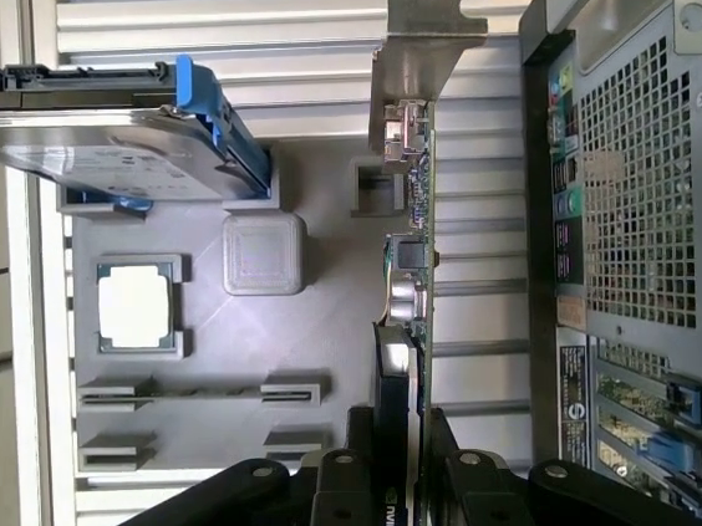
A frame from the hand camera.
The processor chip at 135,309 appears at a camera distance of 29.8 cm.
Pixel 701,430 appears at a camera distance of 16.7 cm.
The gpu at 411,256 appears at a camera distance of 15.1 cm.
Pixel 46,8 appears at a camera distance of 32.3 cm.
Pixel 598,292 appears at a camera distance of 24.1 cm.
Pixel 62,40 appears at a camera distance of 32.4 cm.
